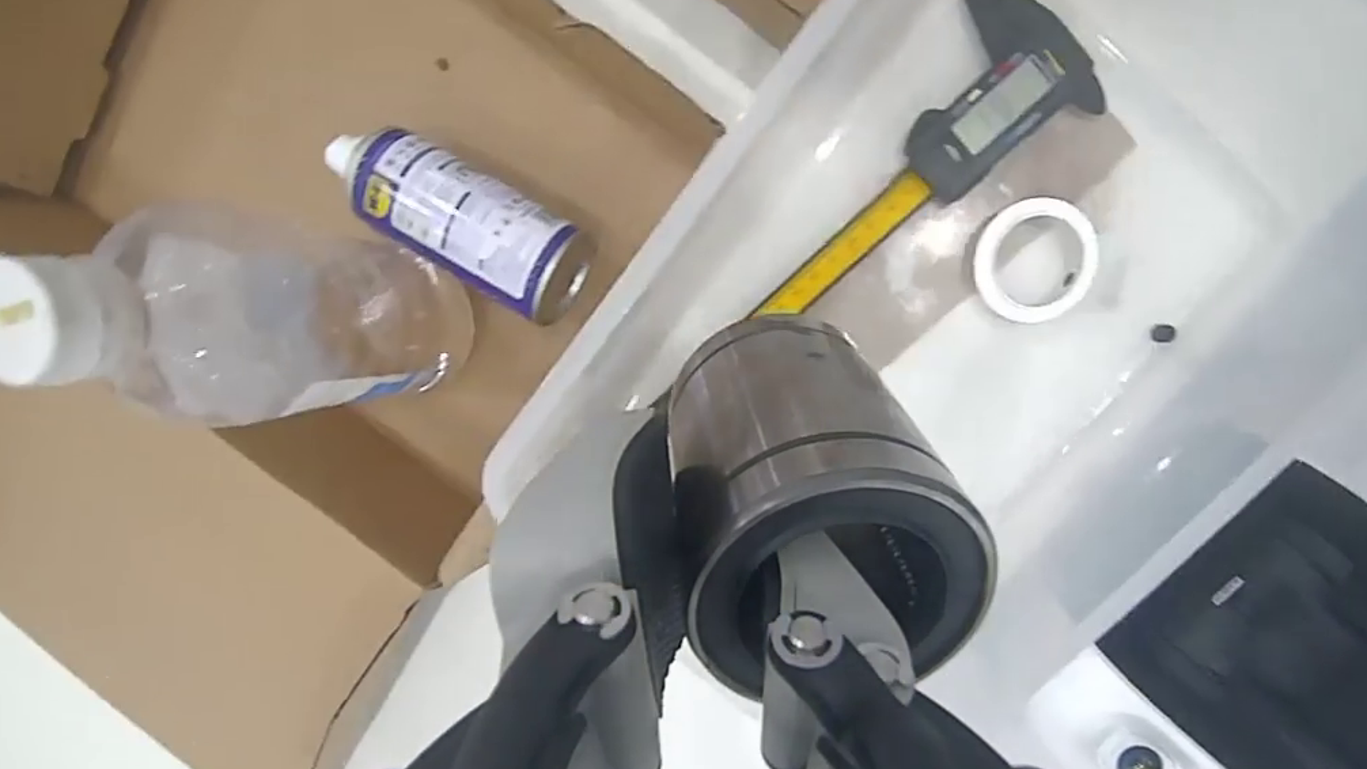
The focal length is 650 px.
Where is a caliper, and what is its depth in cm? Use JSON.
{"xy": [999, 110], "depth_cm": 24.7}
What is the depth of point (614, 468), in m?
0.121
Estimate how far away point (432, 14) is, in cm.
27.9
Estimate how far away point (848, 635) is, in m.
0.099
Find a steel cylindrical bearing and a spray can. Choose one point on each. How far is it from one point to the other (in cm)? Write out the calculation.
Steel cylindrical bearing: at (817, 497), depth ≈ 10.7 cm
Spray can: at (458, 219), depth ≈ 25.5 cm
Gap in the image plane ≈ 15.5 cm
Depth gap = 25.5 − 10.7 = 14.8 cm
Total distance = √(gap in the image plane² + depth gap²) = √(15.5² + 14.8²) = 21.4 cm
